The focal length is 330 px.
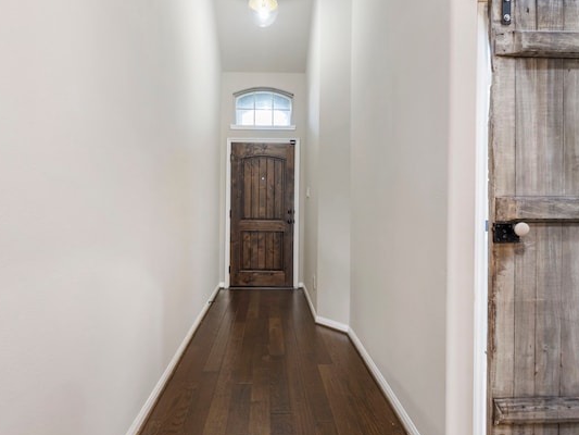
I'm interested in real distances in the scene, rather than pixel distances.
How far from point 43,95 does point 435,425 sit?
198 centimetres

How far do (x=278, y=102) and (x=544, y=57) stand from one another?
12.8ft

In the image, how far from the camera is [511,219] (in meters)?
1.41

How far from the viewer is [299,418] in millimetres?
1888

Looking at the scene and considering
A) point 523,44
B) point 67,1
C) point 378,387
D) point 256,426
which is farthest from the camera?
point 378,387

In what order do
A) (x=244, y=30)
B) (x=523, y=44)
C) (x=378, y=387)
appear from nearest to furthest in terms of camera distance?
1. (x=523, y=44)
2. (x=378, y=387)
3. (x=244, y=30)

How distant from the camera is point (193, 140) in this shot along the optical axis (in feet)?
10.1

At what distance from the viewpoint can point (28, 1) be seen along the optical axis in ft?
2.99

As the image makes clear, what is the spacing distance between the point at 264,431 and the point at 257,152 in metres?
3.68

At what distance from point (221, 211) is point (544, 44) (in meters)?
3.96

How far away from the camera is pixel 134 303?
1.71 metres

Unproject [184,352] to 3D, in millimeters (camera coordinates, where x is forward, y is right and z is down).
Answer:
(2651, -844, 1077)

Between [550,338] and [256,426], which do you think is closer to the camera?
[550,338]

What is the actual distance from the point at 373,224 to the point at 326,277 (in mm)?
1068

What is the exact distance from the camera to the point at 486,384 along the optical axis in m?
1.45

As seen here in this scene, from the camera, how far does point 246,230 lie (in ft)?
15.9

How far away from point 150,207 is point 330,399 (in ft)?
5.25

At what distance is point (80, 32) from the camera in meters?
1.17

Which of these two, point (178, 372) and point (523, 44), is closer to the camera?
point (523, 44)

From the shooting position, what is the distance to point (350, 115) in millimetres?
3145

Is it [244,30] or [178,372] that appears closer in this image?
[178,372]

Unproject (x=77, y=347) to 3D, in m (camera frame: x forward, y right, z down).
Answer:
(1.18, -0.76, 0.47)

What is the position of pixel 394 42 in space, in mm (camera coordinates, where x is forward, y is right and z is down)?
(2051, 643, -1070)
